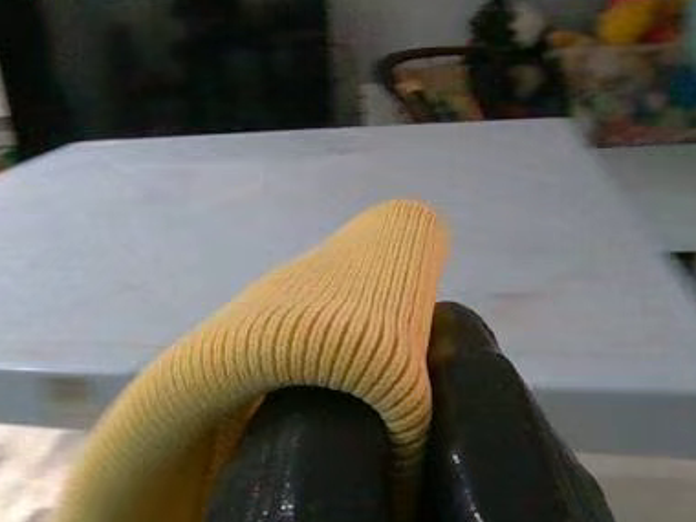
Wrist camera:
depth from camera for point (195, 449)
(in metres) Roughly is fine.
0.07 metres
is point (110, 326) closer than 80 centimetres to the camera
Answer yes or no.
yes
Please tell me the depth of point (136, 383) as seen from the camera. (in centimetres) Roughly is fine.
7 centimetres
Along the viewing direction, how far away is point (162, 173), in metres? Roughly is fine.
0.86 metres
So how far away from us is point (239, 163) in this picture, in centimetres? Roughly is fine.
87 centimetres
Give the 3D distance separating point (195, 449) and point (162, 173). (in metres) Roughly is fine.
0.82 metres
